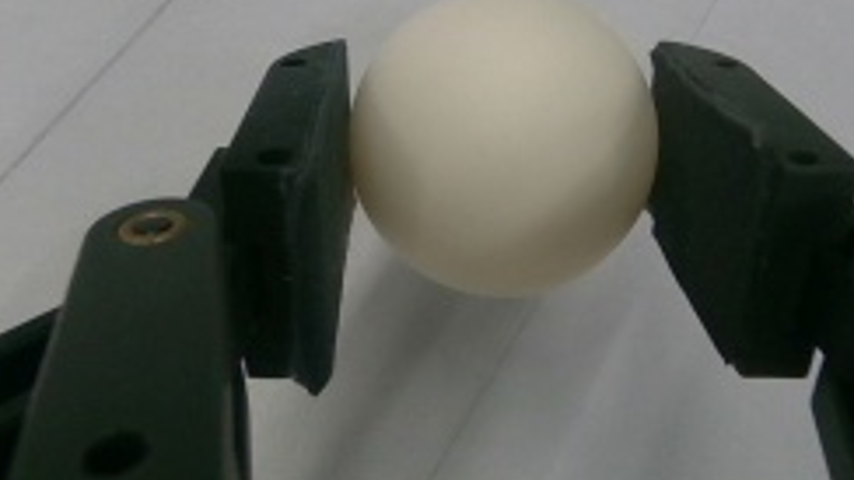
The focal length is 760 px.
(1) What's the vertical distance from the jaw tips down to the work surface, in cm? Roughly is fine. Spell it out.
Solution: Four centimetres.
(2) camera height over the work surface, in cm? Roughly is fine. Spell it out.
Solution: Thirteen centimetres.
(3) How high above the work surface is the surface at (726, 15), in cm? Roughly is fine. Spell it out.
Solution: Zero centimetres.
